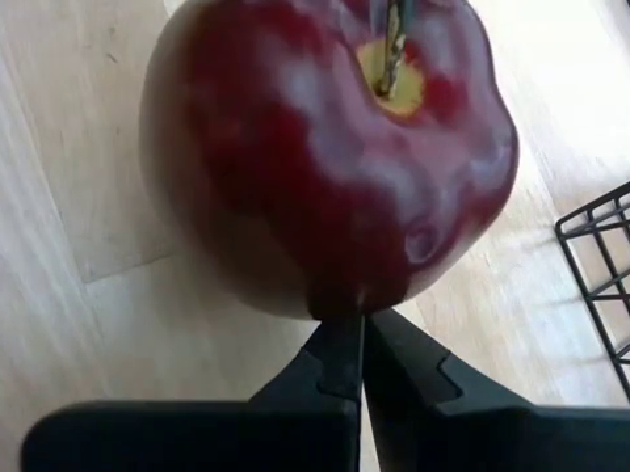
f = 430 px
Quick one: depth of the point at (410, 193), in centimeters? Leave out the unit. 6.6
Checking: how far is the point at (211, 55) from my camera right now, in centimeters? Leave out the unit. 6.7
The point at (171, 172) and the point at (8, 194): which is further from the camera? point at (8, 194)
How far does the camera sit from the point at (448, 60), in centimeters? Leave out the unit. 7.3
I'd like the distance from the camera to the point at (99, 180). [centimeters] Leave out the unit. 11.7
